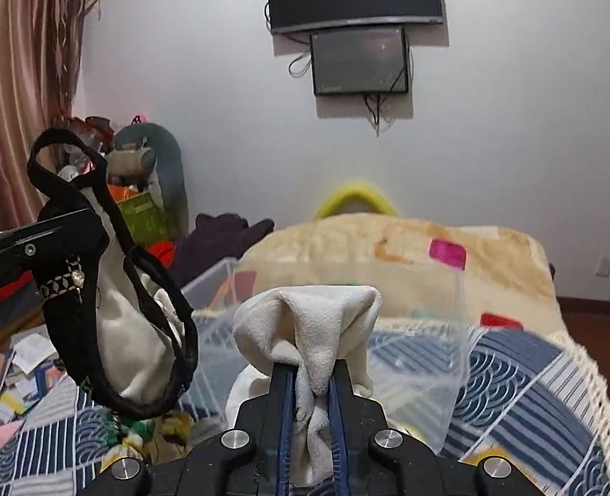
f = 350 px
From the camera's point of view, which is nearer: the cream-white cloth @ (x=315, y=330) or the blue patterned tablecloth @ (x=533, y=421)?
cream-white cloth
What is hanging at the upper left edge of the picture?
A curtain
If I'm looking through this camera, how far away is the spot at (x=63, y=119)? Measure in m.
1.65
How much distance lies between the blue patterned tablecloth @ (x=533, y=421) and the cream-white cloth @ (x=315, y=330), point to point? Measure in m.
0.20
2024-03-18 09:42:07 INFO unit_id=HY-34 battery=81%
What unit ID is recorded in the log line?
HY-34
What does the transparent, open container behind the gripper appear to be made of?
Clear plastic
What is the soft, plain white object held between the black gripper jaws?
A white cloth
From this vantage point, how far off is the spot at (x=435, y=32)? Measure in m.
1.22
